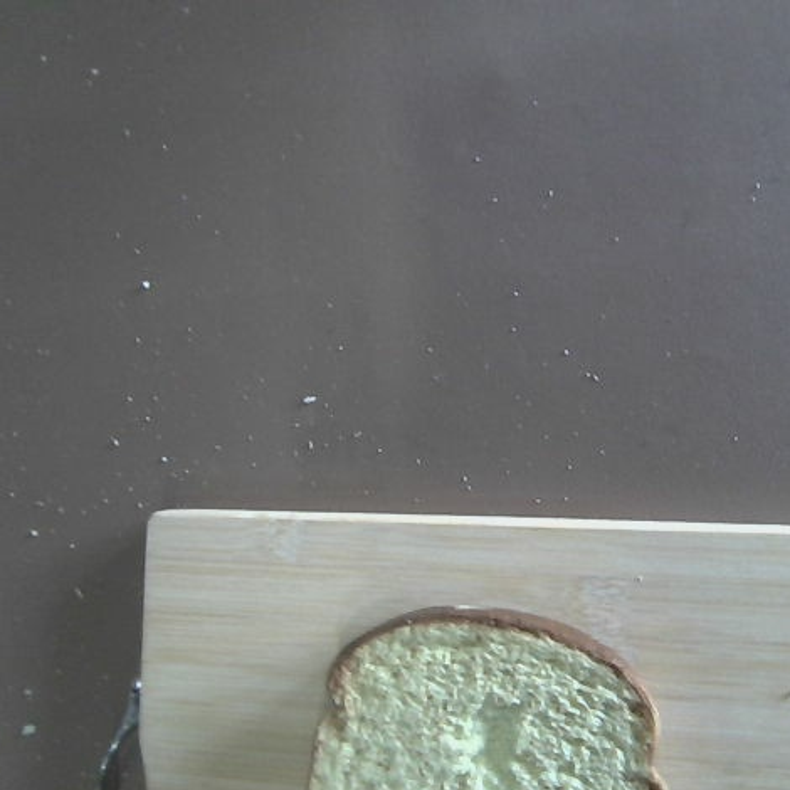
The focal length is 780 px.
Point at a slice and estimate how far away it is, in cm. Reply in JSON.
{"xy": [469, 706], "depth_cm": 23.7}
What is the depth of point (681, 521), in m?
0.266
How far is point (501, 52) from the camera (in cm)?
28.4
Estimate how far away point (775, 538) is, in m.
0.244
